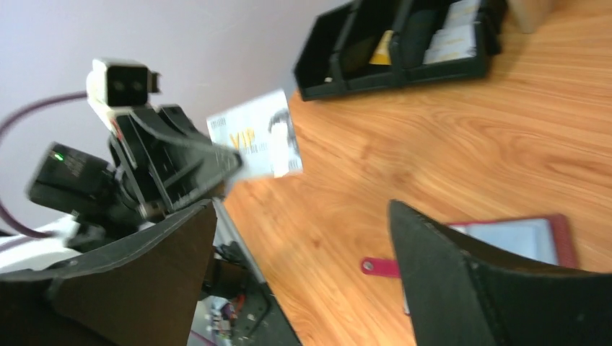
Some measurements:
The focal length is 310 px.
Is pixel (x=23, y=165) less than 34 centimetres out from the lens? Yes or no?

No

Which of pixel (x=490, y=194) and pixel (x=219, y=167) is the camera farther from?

Pixel (x=490, y=194)

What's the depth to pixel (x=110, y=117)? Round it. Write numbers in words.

Twenty-eight centimetres

